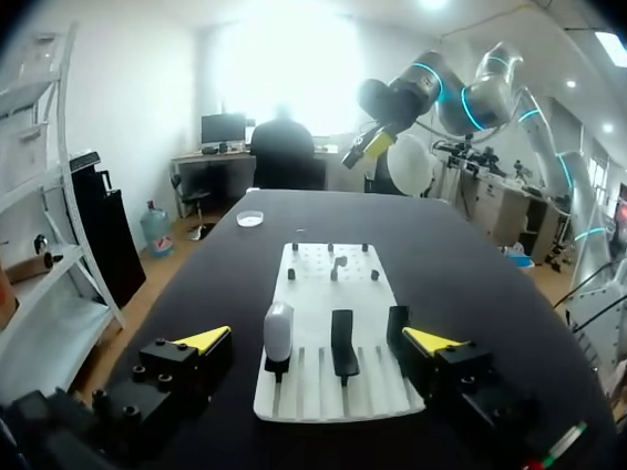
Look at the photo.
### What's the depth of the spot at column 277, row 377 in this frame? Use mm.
~184 millimeters

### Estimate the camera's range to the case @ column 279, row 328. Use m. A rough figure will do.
~0.18 meters

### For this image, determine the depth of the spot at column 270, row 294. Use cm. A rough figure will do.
~30 centimeters

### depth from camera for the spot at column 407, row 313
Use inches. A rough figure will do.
~9 inches

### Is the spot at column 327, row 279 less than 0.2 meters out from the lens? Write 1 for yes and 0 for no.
0

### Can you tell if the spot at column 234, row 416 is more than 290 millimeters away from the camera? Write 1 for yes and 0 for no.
0

